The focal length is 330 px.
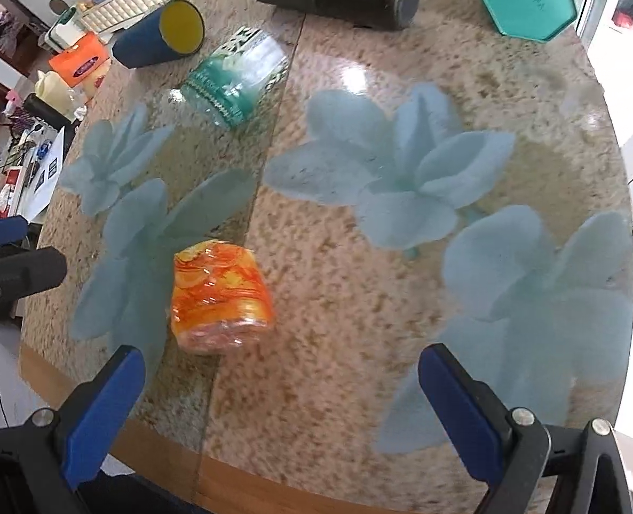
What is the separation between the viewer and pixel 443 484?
6.77 inches

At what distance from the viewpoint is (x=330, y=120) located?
25.3cm

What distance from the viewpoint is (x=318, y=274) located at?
0.227 metres

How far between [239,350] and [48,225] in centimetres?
32.8

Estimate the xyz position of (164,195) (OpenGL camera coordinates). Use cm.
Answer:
(-14.0, 5.7, -27.7)

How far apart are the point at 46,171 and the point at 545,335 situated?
121.6cm

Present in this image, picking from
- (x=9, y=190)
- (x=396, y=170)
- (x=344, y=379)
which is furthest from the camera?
(x=9, y=190)

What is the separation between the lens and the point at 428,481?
6.90 inches

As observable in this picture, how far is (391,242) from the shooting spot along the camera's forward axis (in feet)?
0.722

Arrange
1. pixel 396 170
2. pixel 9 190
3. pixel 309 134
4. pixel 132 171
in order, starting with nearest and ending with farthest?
pixel 396 170 → pixel 309 134 → pixel 132 171 → pixel 9 190

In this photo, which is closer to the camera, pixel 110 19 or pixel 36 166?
pixel 36 166

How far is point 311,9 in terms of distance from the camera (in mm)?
261

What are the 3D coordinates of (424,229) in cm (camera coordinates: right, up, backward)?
(7.4, 1.9, -21.7)

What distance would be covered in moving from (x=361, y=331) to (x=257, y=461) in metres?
0.123

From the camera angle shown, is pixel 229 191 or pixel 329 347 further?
pixel 229 191

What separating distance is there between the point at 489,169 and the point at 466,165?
0.059ft

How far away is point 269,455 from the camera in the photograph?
203 mm

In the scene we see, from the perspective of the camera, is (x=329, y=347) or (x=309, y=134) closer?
(x=329, y=347)

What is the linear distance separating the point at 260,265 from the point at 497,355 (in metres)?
0.180

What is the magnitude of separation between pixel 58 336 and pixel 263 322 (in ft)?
0.907

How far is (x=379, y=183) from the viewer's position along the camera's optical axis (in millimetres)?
231

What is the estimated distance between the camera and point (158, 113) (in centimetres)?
30.8

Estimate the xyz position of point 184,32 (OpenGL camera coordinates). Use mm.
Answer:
(-146, 262, -292)
